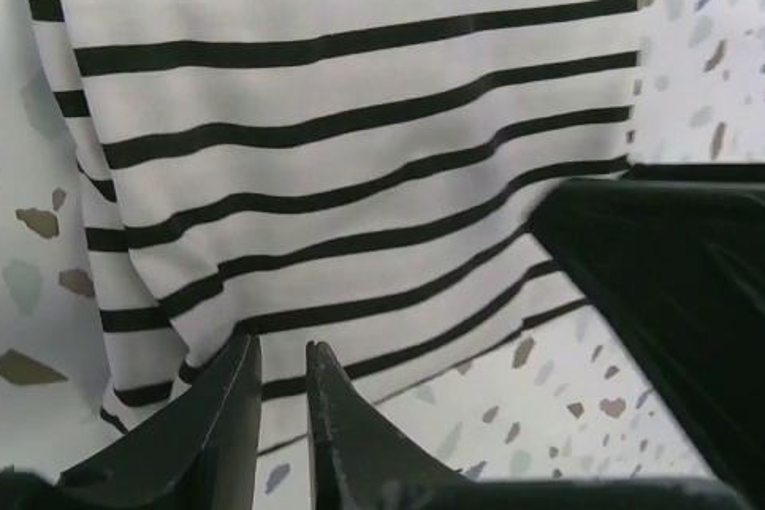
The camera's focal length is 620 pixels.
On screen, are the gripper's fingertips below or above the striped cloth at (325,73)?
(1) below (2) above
1
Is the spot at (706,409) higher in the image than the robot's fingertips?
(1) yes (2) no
2
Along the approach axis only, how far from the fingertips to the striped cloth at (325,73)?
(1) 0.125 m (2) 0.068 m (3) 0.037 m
2
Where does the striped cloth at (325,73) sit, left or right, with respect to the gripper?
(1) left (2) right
2
